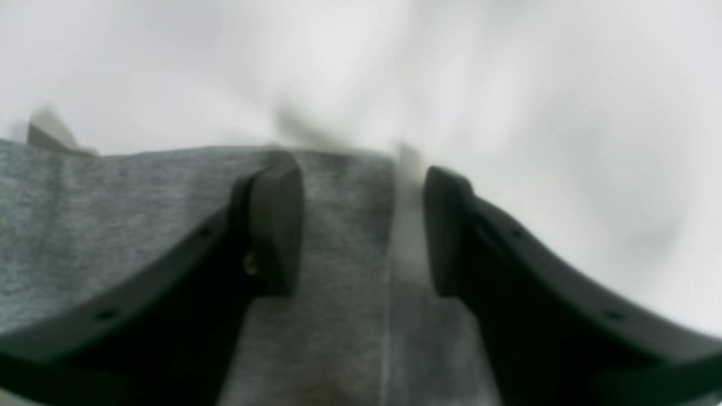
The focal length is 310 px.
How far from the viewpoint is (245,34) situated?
114 millimetres

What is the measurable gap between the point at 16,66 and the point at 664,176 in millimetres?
250

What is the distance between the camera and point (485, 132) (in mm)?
111

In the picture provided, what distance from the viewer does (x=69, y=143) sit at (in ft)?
0.418

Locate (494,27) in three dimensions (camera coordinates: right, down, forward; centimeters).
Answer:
(4.7, -6.2, 10.8)

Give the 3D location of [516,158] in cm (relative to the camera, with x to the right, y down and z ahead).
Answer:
(5.5, -1.6, 10.9)

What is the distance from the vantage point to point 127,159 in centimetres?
12.5

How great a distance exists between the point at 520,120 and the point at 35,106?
19.4cm

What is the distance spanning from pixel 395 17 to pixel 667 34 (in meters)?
0.089

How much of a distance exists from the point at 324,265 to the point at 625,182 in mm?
107

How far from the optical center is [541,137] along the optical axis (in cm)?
10.8

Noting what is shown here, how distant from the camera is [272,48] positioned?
11.5 cm

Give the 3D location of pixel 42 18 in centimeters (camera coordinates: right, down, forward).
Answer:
(-12.9, -7.4, 12.1)

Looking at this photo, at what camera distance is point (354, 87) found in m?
0.115

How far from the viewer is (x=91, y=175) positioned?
0.123 m

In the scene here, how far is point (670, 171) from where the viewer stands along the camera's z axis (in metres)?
0.102

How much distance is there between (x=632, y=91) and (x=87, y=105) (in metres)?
0.203
